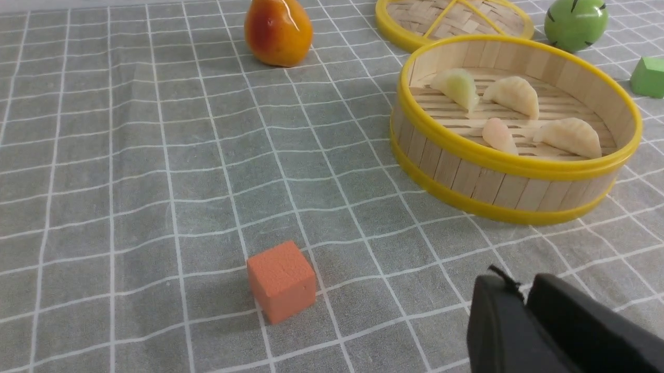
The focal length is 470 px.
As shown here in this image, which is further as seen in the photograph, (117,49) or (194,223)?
(117,49)

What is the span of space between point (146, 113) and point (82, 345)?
0.25 meters

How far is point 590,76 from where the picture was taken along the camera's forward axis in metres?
0.47

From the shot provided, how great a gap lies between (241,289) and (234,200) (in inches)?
3.56

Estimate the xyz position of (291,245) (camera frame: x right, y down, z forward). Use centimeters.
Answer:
(-2.8, 4.1, 32.7)

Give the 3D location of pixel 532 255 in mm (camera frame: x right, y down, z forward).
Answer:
(169, 58, 396)

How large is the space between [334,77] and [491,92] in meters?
0.18

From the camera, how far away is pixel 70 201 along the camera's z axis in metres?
0.40

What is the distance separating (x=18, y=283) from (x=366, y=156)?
0.30m

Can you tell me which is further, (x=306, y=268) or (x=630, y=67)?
(x=630, y=67)

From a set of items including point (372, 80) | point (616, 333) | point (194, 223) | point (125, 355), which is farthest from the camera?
point (372, 80)

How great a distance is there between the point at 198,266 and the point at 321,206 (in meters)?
0.12

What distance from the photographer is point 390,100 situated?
1.756 ft

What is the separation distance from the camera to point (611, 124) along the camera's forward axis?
448mm

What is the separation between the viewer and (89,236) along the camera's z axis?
1.222ft

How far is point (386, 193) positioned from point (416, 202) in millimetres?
29

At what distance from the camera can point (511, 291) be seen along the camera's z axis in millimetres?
104

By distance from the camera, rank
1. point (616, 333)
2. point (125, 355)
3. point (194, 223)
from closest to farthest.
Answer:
point (616, 333) < point (125, 355) < point (194, 223)

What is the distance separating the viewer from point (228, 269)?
14.05 inches

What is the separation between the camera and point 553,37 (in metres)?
0.63

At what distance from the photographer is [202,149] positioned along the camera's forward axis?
45.2 centimetres

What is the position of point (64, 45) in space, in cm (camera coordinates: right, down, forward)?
(-32.1, -17.0, 57.4)

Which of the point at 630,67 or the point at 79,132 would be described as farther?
the point at 630,67
